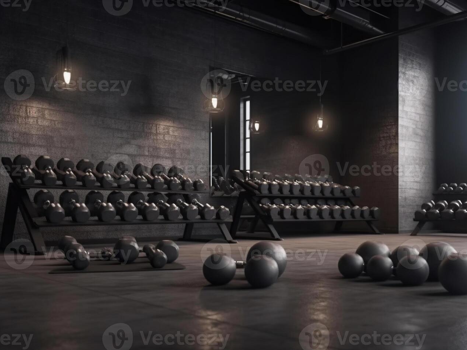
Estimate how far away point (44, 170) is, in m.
5.57
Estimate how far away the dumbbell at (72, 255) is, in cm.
362.1
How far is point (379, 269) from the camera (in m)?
3.10
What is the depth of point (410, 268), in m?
2.93
